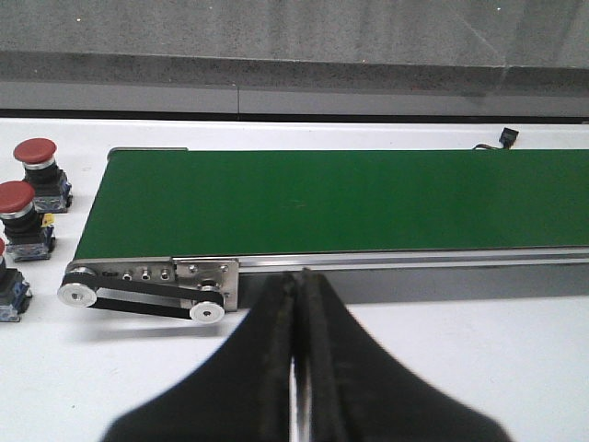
From the point at (x=123, y=75), how far is the point at (x=308, y=276)?
A. 22.1 in
B. 14.1 in
Answer:
A. 22.1 in
what depth is the point at (x=123, y=75) at
A. 13.5 in
B. 23.3 in
C. 7.8 in
Answer:
B. 23.3 in
At what distance from the camera does the point at (x=308, y=276) appear?
A. 4.4 in
B. 7.8 in
Answer:
A. 4.4 in
Can you tell if the point at (x=125, y=38) is closer to the camera than the point at (x=541, y=38)?
A. No
B. Yes
Answer:
B. Yes
